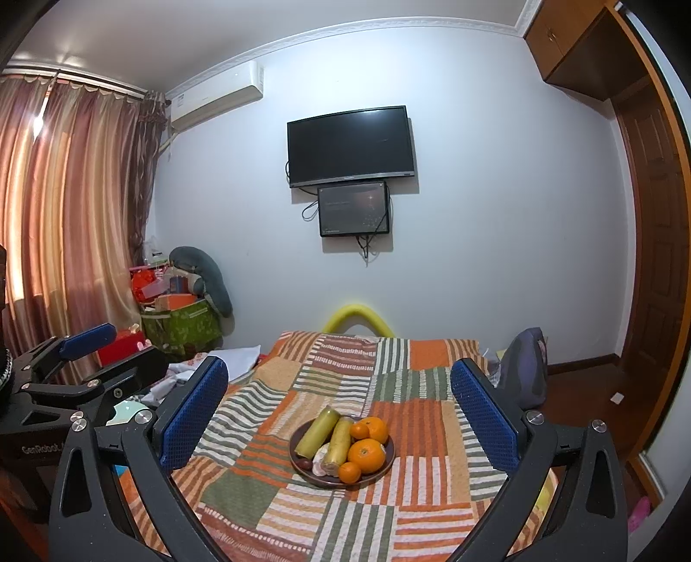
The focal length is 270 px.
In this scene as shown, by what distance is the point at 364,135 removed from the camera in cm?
133.3

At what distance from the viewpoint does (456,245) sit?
1397 mm

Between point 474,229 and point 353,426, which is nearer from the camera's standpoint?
point 353,426

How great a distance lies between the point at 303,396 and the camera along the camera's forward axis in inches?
25.05

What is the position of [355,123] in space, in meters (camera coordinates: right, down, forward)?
(0.102, -0.936, 1.329)

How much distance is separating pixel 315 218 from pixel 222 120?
111.0cm

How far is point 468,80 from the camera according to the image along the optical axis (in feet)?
3.789

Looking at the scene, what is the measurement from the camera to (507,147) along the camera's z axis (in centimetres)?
119.7

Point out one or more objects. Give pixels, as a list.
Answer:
- full curtains [74,195]

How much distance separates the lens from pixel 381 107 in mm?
1275

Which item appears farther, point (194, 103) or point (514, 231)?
point (194, 103)

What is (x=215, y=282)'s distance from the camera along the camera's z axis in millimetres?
1685

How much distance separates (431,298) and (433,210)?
1.660ft

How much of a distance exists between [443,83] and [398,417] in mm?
1767

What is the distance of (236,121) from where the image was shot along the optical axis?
156.8 cm

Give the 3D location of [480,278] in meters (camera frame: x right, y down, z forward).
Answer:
(0.827, -0.047, 1.395)

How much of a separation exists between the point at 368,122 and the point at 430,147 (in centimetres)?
38.2

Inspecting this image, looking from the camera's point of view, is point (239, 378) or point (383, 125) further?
point (383, 125)
